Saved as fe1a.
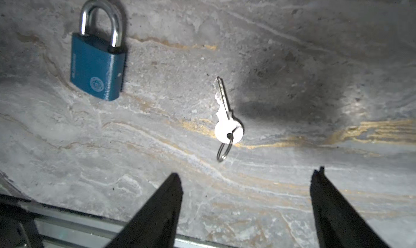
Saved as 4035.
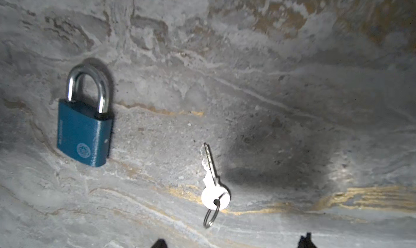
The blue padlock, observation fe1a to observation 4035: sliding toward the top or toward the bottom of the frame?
Toward the bottom.
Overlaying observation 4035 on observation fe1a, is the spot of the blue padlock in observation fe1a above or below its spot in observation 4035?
Above.
